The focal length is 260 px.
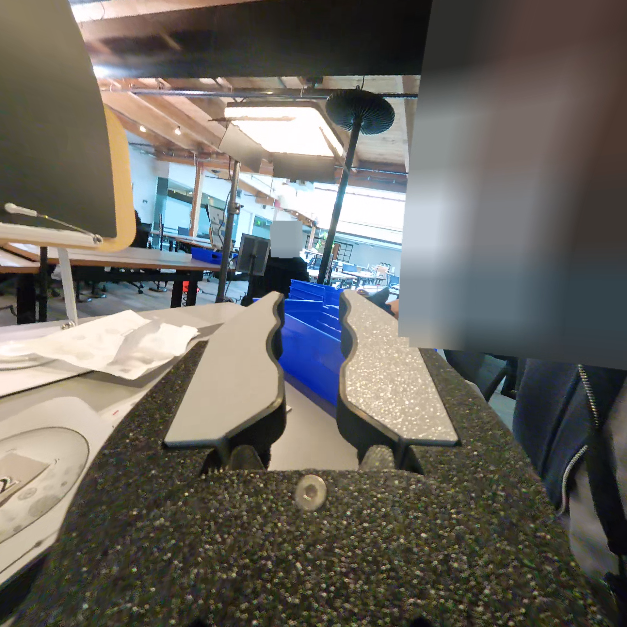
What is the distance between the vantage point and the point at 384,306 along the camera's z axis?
1.382 ft

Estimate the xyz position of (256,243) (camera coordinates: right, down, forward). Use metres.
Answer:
(-0.449, -0.555, 2.086)

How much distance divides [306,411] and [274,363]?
0.31 metres

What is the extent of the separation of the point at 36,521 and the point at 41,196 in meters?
0.40

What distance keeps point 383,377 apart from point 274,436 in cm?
3.6

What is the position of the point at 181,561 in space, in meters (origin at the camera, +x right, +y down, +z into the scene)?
(-0.021, 0.039, 0.042)

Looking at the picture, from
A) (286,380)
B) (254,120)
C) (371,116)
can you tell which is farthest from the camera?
(371,116)

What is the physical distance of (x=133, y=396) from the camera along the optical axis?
320mm

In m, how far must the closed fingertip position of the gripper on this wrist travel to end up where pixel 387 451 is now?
0.10

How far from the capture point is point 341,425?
7.7 centimetres

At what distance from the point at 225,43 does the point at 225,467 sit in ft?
10.99

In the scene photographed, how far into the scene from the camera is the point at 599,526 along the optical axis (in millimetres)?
236

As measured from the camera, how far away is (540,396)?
327 mm

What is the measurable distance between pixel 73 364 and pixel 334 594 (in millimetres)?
422

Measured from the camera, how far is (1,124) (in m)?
0.32

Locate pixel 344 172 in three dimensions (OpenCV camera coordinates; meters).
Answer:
(0.186, -0.849, 1.589)

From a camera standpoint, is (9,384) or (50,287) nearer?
(9,384)

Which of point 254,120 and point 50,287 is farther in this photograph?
point 50,287

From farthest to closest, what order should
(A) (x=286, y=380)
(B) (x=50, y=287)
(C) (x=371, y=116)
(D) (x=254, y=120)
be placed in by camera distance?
(B) (x=50, y=287), (C) (x=371, y=116), (D) (x=254, y=120), (A) (x=286, y=380)

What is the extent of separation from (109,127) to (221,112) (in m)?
5.64

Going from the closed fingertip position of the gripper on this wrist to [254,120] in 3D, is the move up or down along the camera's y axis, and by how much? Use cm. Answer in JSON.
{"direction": "up", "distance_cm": 47.5}

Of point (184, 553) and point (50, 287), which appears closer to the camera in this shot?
point (184, 553)

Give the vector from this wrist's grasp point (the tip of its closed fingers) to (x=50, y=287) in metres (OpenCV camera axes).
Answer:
(-2.977, -0.285, 2.837)

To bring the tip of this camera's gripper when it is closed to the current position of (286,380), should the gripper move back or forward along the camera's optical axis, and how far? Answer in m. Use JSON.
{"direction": "forward", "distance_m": 0.300}

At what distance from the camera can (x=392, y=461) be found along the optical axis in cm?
5.8

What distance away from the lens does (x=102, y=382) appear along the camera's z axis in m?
0.33

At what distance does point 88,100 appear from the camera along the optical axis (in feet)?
1.32
